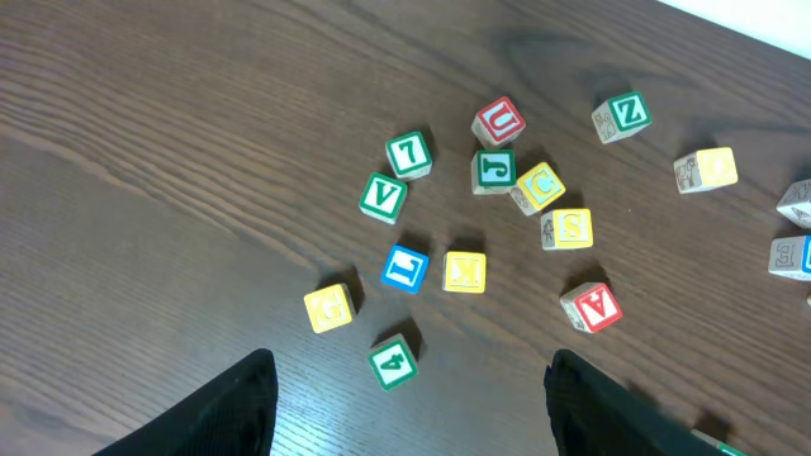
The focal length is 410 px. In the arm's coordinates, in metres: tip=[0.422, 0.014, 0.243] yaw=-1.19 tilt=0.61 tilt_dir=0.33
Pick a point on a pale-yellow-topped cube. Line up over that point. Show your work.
Pale-yellow-topped cube: at (331, 309)
Going straight down, the gripper lands at: (396, 313)
Offset right in the picture ≈ -0.049 m
Offset up in the picture ≈ 0.004 m
Picture right, in the arm's axes = (cos(yaw), sin(yaw)) = (cos(-1.19), sin(-1.19)) = (0.372, -0.928)
Picture up, in the arm's axes = (-sin(yaw), cos(yaw)) = (0.928, 0.372)
Move = offset right × picture right + offset up × picture up = -0.049 × (0.372, -0.928) + 0.004 × (0.928, 0.372) = (-0.015, 0.047) m
Goal = tip + move = (0.422, 0.014) + (-0.015, 0.047) = (0.407, 0.061) m
Distance to move = √((-0.015)² + 0.047²) = 0.049 m
Lined up to begin with (within 0.02 m)? 0.049 ≥ 0.02, so no
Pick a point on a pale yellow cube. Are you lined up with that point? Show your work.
Pale yellow cube: at (567, 233)
Going straight down, the gripper lands at: (396, 313)
Offset right in the picture ≈ 0.133 m
Offset up in the picture ≈ 0.063 m
Picture right, in the arm's axes = (cos(yaw), sin(yaw)) = (cos(-1.19), sin(-1.19)) = (0.372, -0.928)
Picture up, in the arm's axes = (-sin(yaw), cos(yaw)) = (0.928, 0.372)
Move = offset right × picture right + offset up × picture up = 0.133 × (0.372, -0.928) + 0.063 × (0.928, 0.372) = (0.108, -0.100) m
Goal = tip + move = (0.422, 0.014) + (0.108, -0.100) = (0.530, -0.086) m
Distance to move = √(0.108² + (-0.100)²) = 0.147 m
Lined up (within 0.02 m)? 0.147 ≥ 0.02, so no
